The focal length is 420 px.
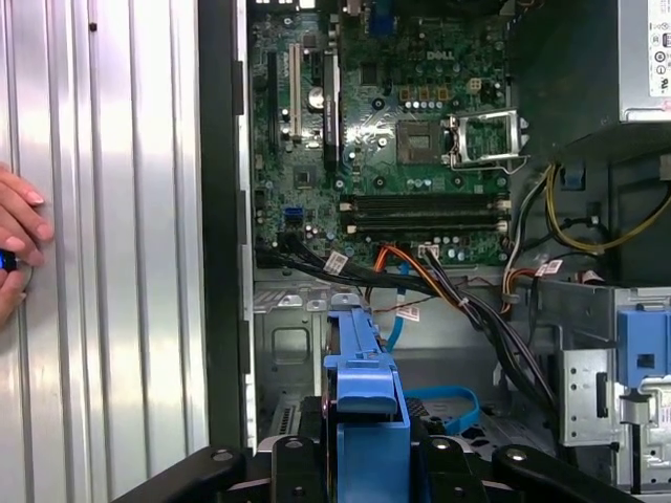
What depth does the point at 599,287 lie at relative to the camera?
0.891 ft

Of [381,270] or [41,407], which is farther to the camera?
[41,407]

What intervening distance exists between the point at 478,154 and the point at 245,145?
0.249m

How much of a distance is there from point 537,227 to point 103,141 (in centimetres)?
44.1

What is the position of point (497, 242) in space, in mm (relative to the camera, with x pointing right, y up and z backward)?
(159, 15, -403)

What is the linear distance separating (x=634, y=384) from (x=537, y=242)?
183 millimetres

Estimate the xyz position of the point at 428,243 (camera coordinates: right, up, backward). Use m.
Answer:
(0.087, 0.013, -0.382)

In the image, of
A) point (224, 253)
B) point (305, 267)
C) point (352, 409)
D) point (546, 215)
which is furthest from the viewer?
point (546, 215)

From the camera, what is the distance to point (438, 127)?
0.399 metres

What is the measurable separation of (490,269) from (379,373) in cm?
31.3

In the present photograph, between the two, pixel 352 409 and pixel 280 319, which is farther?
pixel 280 319

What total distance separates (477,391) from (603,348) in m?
0.181

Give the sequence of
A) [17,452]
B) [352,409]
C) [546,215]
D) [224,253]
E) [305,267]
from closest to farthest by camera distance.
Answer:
[352,409], [224,253], [305,267], [546,215], [17,452]

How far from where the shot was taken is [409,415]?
0.140 meters

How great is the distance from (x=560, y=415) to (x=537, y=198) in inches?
8.77

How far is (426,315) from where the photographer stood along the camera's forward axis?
421mm

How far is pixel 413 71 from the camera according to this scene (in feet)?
1.308

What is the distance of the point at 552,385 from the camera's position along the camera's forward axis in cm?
29.7

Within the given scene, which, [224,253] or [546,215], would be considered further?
[546,215]

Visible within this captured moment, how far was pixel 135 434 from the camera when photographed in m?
0.414

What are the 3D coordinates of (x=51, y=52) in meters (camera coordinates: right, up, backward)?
(-0.279, 0.203, -0.407)

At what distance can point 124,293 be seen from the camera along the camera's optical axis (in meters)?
0.413

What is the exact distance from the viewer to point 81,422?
1.349 feet
